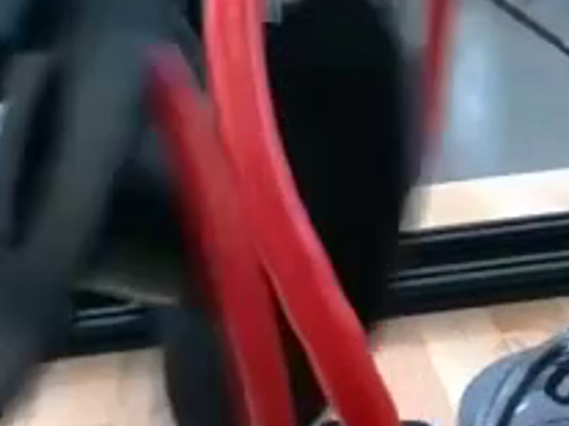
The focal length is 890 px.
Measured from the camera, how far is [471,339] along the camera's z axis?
506 mm

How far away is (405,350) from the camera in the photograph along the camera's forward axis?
500mm

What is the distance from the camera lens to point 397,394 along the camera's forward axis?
0.465 m

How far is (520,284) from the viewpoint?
538 mm

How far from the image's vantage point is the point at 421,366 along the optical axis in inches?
19.07

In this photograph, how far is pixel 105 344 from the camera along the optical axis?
1.732 feet

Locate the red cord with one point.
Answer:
[303, 237]

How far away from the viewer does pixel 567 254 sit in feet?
1.823
